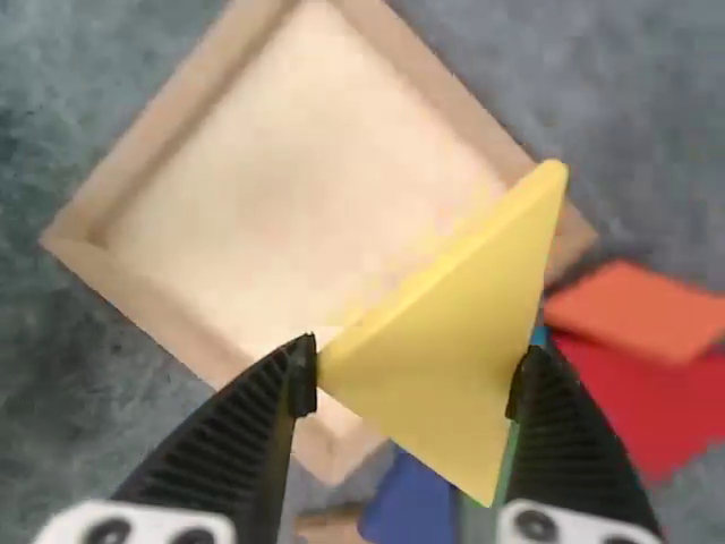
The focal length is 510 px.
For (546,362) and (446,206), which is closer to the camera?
(546,362)

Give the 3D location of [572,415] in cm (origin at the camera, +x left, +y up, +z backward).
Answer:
(-4.1, -2.8, -9.8)

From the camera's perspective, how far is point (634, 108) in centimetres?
16.3

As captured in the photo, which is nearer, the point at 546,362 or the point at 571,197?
the point at 546,362

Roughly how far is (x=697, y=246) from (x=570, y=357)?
0.188 feet

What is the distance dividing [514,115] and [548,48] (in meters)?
0.022

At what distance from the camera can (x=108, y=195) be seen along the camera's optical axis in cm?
15.4

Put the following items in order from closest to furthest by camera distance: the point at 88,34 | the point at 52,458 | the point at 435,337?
1. the point at 435,337
2. the point at 88,34
3. the point at 52,458

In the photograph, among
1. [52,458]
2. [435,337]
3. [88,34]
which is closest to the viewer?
[435,337]

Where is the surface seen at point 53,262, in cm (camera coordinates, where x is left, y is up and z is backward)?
(9.6, 0.1, -16.4)

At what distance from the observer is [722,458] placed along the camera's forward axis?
189mm

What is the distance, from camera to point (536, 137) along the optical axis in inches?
6.43

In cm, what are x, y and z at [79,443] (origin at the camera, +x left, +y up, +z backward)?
(9.3, -6.0, -17.4)

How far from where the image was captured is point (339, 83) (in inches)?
6.16

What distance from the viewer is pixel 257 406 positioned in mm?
99

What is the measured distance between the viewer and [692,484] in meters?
0.191

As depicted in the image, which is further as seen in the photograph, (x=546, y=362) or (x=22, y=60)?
(x=22, y=60)

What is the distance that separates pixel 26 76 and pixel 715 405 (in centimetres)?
24.4

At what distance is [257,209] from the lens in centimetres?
16.4

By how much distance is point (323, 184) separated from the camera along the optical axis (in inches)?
6.39

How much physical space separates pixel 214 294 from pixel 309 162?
5.3cm

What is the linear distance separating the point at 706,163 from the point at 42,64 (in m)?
0.209

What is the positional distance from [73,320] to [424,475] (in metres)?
0.126
